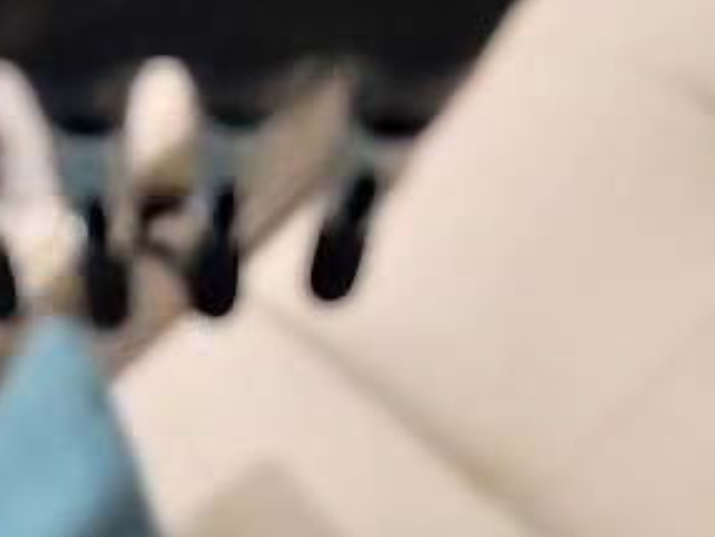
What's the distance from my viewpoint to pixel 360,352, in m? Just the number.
0.385
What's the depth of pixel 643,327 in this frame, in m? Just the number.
0.399
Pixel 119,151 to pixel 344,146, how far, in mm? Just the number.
35
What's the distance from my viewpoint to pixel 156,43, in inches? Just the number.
3.5
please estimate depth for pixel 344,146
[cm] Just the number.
12.5
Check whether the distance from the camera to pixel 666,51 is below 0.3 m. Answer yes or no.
no
